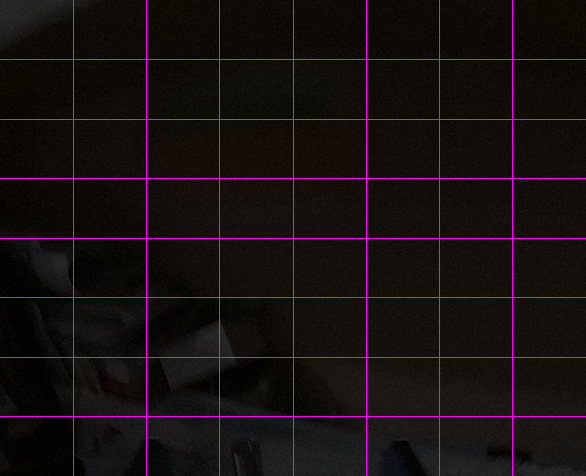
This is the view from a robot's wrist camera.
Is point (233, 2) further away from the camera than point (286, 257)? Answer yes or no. no
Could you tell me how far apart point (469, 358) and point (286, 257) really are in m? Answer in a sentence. My estimate is 0.181 metres.
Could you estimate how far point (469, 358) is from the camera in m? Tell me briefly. Around 0.354 metres.
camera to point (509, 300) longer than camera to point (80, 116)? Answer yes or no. no
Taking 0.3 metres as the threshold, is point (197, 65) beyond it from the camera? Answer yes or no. yes
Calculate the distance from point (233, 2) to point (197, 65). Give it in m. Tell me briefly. approx 0.183 metres
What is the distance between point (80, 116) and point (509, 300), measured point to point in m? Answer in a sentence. That's roughly 0.441 metres.
